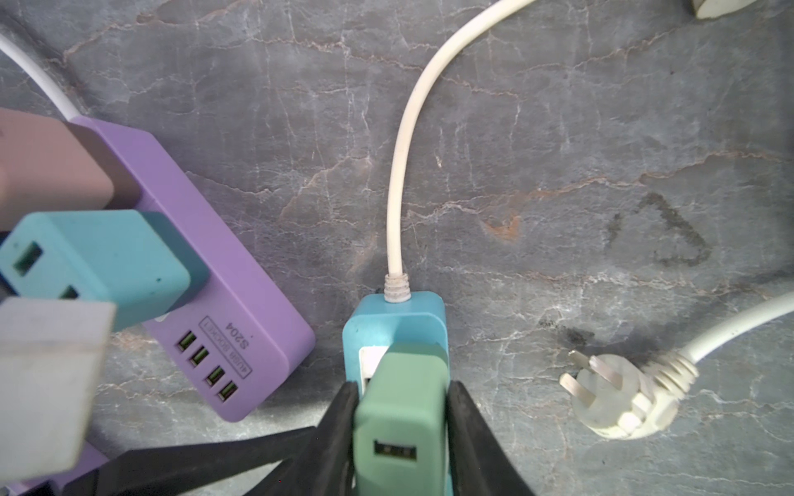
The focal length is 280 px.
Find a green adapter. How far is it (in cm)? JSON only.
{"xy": [398, 420], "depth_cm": 7.8}
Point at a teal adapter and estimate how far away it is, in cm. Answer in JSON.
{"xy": [381, 324], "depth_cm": 12.6}
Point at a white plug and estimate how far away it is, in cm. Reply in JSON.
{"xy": [624, 400], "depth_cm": 12.0}
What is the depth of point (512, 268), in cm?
14.9
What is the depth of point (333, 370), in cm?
16.5
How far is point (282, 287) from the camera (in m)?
0.16
